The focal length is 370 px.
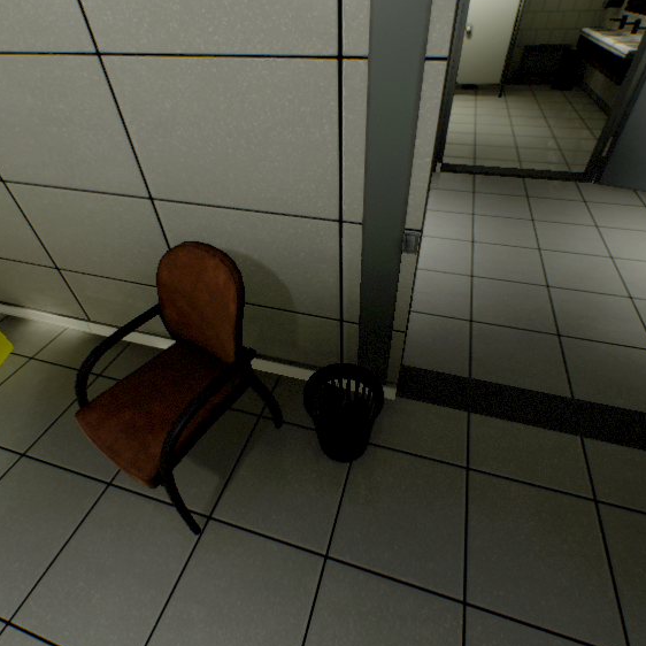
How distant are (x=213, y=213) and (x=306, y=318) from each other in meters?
0.61

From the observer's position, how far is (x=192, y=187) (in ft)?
4.71

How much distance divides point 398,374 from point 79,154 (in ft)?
5.47

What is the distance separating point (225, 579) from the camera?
4.46ft

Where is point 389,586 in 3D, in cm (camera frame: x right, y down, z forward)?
(24, 94, 132)

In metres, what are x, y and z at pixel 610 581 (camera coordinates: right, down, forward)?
(1.02, 0.92, 1.30)

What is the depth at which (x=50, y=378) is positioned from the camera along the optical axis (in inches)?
82.9

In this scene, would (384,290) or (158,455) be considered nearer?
(158,455)

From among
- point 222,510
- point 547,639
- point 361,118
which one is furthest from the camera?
point 222,510

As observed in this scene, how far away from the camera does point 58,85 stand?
1.32 m

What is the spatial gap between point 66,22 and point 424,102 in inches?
45.5

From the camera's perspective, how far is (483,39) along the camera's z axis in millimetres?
6147

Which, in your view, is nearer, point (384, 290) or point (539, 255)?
point (384, 290)

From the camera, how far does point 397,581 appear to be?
52.5 inches

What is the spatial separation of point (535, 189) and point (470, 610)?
12.4 feet

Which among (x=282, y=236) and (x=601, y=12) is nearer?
(x=282, y=236)

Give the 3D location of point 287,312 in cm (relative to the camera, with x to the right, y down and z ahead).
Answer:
(-17, -5, 174)

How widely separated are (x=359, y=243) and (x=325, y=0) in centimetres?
70

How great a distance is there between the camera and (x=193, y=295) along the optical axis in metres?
1.42

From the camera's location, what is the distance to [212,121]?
1235 millimetres

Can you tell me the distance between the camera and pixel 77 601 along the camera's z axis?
1.33m

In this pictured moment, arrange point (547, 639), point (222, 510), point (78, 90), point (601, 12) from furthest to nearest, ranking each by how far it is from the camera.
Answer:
point (601, 12), point (222, 510), point (78, 90), point (547, 639)

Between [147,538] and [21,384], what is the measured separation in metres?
1.28
